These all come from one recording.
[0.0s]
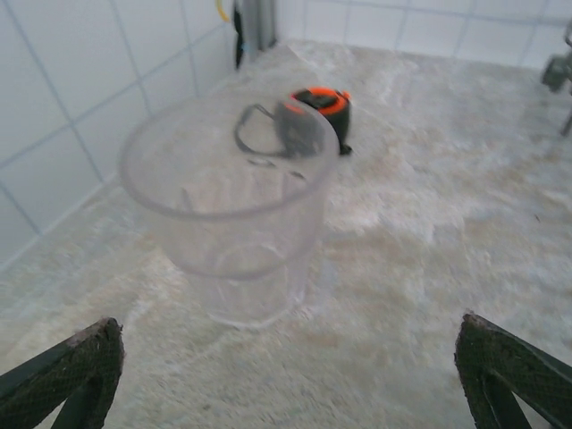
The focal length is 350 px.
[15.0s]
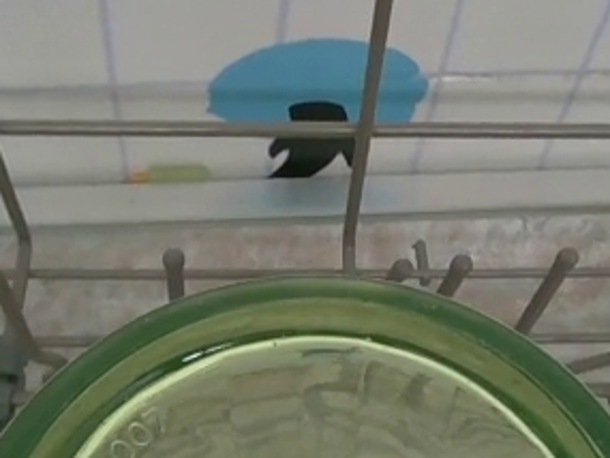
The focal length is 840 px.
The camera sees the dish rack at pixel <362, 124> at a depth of 24.1 cm.
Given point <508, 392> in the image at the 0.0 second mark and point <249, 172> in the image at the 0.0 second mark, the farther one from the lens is point <249, 172> in the image at the 0.0 second mark.
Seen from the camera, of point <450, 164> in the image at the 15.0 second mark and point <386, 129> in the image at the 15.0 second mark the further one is point <450, 164> in the image at the 15.0 second mark.
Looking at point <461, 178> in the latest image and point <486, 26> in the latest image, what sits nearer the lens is point <486, 26> in the latest image.
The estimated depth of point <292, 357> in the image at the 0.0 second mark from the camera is 16.7 cm.
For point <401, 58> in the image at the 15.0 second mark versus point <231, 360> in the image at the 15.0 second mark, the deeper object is point <401, 58> in the image at the 15.0 second mark.
